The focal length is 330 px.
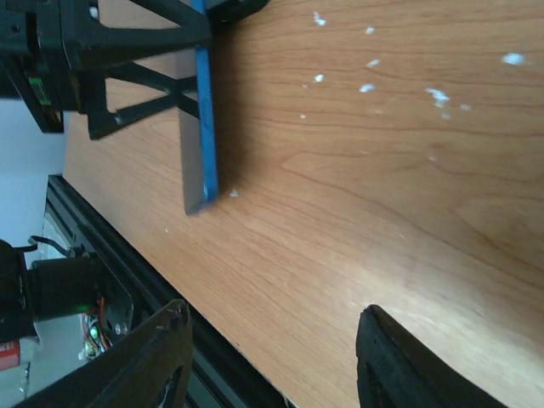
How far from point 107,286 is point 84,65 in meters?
0.258

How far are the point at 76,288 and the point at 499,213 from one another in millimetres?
364

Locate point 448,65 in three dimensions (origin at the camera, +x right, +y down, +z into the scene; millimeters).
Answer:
(70, -55, 131)

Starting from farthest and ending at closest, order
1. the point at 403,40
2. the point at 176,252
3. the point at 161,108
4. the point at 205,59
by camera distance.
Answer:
the point at 176,252
the point at 161,108
the point at 205,59
the point at 403,40

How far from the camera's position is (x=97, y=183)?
0.409 metres

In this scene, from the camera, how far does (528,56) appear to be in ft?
0.371

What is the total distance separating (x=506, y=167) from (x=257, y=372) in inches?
7.14

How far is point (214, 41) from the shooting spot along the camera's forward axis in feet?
0.795

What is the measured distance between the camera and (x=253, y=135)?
0.211 m

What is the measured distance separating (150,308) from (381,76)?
26.6 centimetres

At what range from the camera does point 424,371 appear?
0.061 m

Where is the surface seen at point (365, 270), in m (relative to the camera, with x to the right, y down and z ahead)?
(0.043, 0.032, 0.155)

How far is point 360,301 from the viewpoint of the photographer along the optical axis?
15.6 cm

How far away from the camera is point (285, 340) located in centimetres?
18.9

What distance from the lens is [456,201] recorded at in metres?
0.128

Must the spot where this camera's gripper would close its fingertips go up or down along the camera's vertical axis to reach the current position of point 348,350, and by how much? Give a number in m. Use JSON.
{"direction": "down", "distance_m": 0.039}

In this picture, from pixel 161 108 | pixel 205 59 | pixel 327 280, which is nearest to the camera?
pixel 327 280

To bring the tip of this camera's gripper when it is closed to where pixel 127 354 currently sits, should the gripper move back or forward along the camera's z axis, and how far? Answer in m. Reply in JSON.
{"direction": "back", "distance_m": 0.032}

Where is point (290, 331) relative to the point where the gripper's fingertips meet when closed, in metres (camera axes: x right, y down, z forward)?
(0.009, 0.040, 0.090)

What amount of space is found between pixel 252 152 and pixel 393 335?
0.506 feet

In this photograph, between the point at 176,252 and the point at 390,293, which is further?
the point at 176,252

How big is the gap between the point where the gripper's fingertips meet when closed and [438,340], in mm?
78

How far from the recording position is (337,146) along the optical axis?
0.166 metres

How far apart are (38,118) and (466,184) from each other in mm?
236

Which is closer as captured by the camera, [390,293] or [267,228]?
[390,293]

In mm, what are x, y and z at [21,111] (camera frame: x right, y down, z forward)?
(-400, -145, 526)

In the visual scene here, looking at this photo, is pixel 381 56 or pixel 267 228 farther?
pixel 267 228
